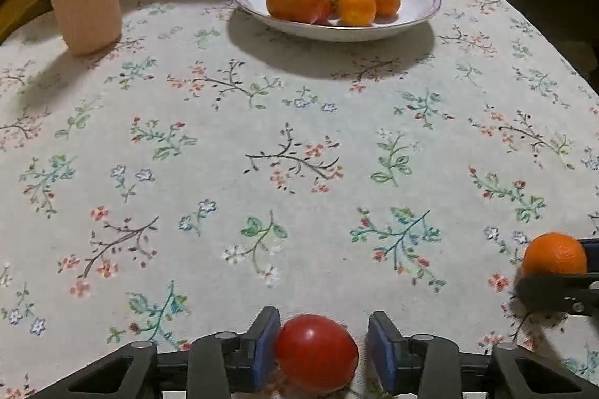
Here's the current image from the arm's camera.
Question: how far away is the tall pink ribbed cylinder from the camera in this shot
Answer: 23.8 cm

Question: I'd like to know the width of the tomato at pixel 317,354.
Answer: 3.1 cm

Question: How far does the tomato at pixel 317,354 lie from the point of view of this shot?
Answer: 12.9 cm

